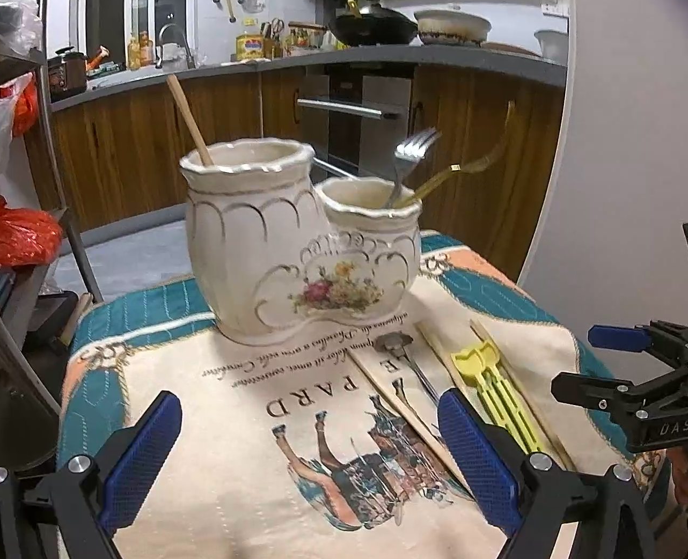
* **camera-to-spot at pixel 169,297 distance (cm):** 26.3
* **depth separation the spot at pixel 360,322 to the spot at pixel 378,122 (cm):** 57.4
* **distance from camera to the spot at pixel 187,282 (cm):** 28.4
* **the spot at pixel 374,379 depth estimate (cm):** 21.6
* **depth to the spot at pixel 169,111 (cm):** 124.6
* **the spot at pixel 135,132 depth estimate (cm):** 119.8
